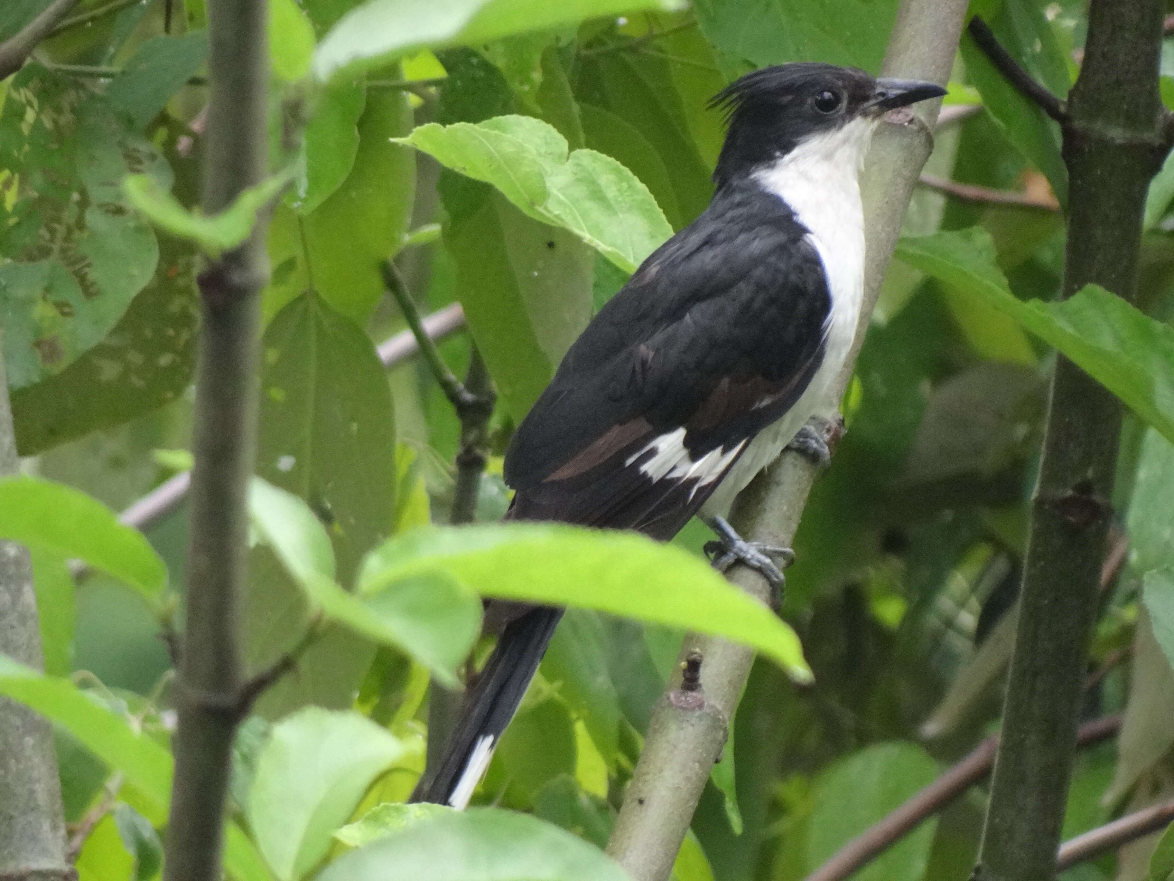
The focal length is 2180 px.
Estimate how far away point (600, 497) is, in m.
0.698
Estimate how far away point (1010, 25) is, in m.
0.690
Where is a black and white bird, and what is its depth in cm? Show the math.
Pixel: (697, 357)
Edge pixels: (433, 798), (868, 75)
Apparent span = √((868 − 433)² + (798 − 75)²) = 844 px
True span ≈ 28.0 cm
Distance = focal length × true span ÷ apparent span = 2180 × 28.0 ÷ 844 = 72.3 cm
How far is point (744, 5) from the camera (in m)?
0.639
